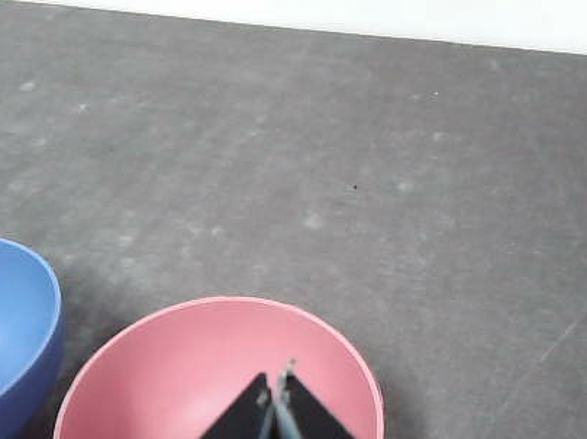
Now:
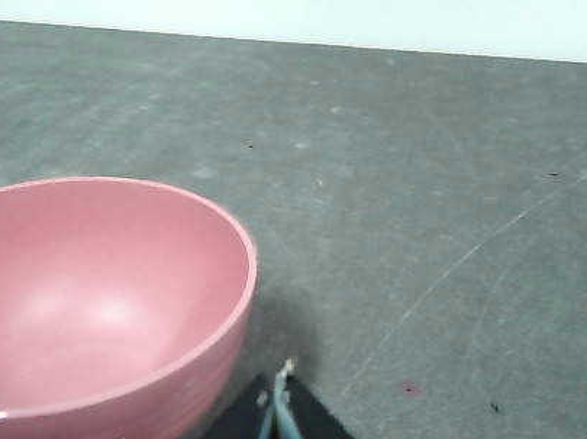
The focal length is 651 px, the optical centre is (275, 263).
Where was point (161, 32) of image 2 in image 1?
[261, 24]
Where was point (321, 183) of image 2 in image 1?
[424, 237]
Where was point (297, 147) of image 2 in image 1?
[401, 188]
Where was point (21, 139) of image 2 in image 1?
[146, 177]
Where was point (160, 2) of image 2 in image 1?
out of view
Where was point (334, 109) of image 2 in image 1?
[436, 135]
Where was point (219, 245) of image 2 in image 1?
[347, 374]
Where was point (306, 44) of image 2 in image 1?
[407, 39]
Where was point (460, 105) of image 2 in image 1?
[565, 129]
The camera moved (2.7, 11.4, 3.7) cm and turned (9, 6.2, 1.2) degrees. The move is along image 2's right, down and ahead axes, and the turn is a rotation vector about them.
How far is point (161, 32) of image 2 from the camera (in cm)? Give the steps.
Same point in image 1: (261, 24)
Lens distortion: small
Corrected for the turn = (261, 24) rotated by (-9, -6.2, -1.2) degrees = (188, 134)
Parallax in y = 134 - 32 = 102 px
Pixels from centre = 134 - 263 = -129 px
Depth = (focal length × move down - pixels from centre × move ahead) / parallax = (651 × 11.4 - (-129) × 3.7) / 102 = (7421.4 - (-477.3)) / 102 = 7898.7 / 102 = 77.4 cm
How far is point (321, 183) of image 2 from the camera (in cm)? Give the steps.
Same point in image 1: (424, 237)
Lens distortion: small
Corrected for the turn = (424, 237) rotated by (-9, -6.2, -1.2) degrees = (352, 337)
Parallax in y = 337 - 183 = 154 px
Pixels from centre = 337 - 263 = 74 px
Depth = (focal length × move down - pixels from centre × move ahead) / parallax = (651 × 11.4 - 74 × 3.7) / 154 = (7421.4 - 273.8) / 154 = 7147.6 / 154 = 46.4 cm
